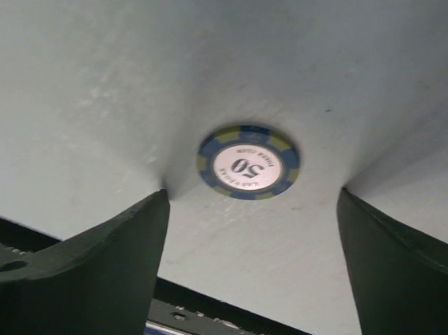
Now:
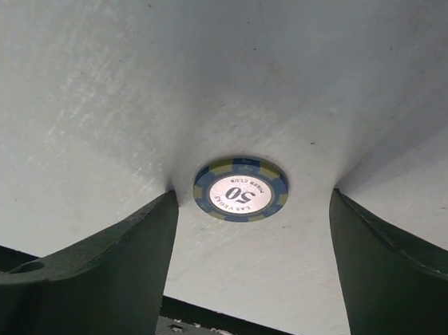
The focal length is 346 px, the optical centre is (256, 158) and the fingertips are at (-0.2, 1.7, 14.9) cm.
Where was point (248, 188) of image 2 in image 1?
[256, 160]
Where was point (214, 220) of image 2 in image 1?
[219, 197]
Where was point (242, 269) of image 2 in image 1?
[248, 254]
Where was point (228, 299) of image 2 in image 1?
[233, 287]
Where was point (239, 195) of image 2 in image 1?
[247, 168]
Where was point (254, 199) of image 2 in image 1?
[262, 173]
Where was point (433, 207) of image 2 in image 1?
out of view
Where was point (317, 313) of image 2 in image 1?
[326, 308]
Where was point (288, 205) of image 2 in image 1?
[299, 183]
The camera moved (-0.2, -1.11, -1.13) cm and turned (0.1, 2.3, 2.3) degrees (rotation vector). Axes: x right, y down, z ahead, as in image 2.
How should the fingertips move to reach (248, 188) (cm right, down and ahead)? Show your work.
In image 1: (256, 160)
Lens distortion: small
With the camera's turn undone = (256, 160) rotated by (-0.1, -2.3, -2.3) degrees = (242, 161)
Disparity in y = 161 - 188 = -27 px
Pixels from centre = 161 - 158 = 3 px
Depth = (focal length * move down - pixels from centre * move ahead) / disparity = (346 * (-1.11) - 3 * (-1.13)) / (-27) = (-384.06 - (-3.39)) / (-27) = -380.67 / (-27) = 14.1 cm
Right of the camera = (x - centre x) * depth / focal length = (248 - 256) * 14.1 / 346 = -0.3 cm
Down from the camera = (y - centre y) * depth / focal length = (188 - 158) * 14.1 / 346 = 1.2 cm
From the fingertips = (right, down, depth) - fingertips = (-0.3, 1.2, 14.1) - (-0.2, 1.7, 14.9) = (-0.1, -0.5, -0.8) cm
Between the fingers? yes
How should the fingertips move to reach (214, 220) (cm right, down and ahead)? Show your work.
In image 1: (219, 197)
Lens distortion: small
With the camera's turn undone = (219, 197) rotated by (-0.1, -2.3, -2.3) degrees = (206, 200)
Disparity in y = 200 - 220 = -20 px
Pixels from centre = 200 - 158 = 42 px
Depth = (focal length * move down - pixels from centre * move ahead) / disparity = (346 * (-1.11) - 42 * (-1.13)) / (-20) = (-384.06 - (-47.46)) / (-20) = -336.6 / (-20) = 16.8 cm
Right of the camera = (x - centre x) * depth / focal length = (214 - 256) * 16.8 / 346 = -2.0 cm
Down from the camera = (y - centre y) * depth / focal length = (220 - 158) * 16.8 / 346 = 3.0 cm
From the fingertips = (right, down, depth) - fingertips = (-2.0, 3.0, 16.8) - (-0.2, 1.7, 14.9) = (-1.8, 1.3, 1.9) cm
Between the fingers? no
